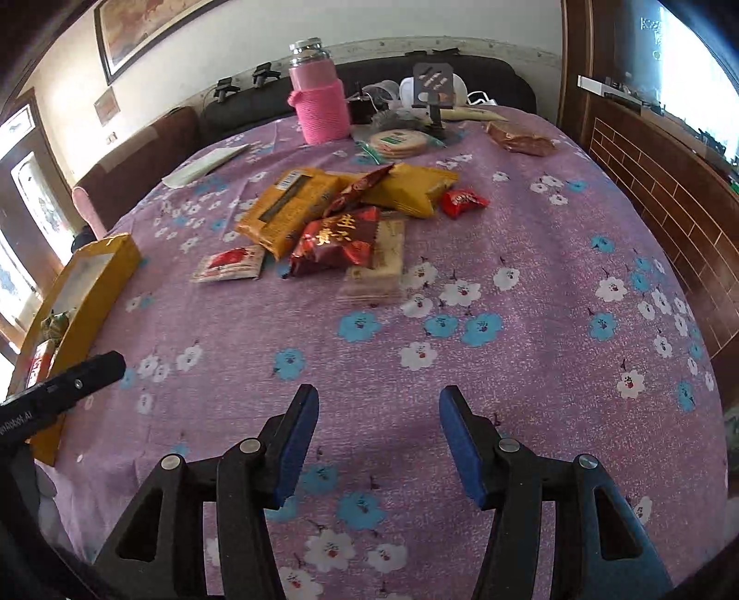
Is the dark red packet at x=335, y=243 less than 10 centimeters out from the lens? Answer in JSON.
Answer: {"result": false}
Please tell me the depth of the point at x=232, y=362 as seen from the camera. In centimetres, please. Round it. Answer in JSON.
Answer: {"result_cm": 17}
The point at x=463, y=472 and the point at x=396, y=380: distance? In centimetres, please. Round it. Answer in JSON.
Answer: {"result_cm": 7}
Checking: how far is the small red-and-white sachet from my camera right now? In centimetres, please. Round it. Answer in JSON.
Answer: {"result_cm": 21}
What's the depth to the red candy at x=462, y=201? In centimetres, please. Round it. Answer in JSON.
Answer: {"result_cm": 22}
